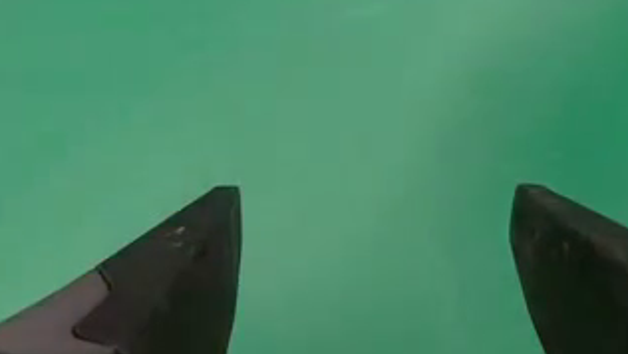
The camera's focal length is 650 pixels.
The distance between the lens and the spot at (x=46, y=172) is 10.0 inches.
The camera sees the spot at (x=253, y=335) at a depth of 9.6 inches.
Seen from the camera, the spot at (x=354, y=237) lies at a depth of 10.2 inches.
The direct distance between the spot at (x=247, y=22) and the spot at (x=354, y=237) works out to 4.1 inches.
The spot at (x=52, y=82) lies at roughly 10.4 inches from the camera.
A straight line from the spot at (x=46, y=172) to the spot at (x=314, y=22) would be 5.1 inches long.
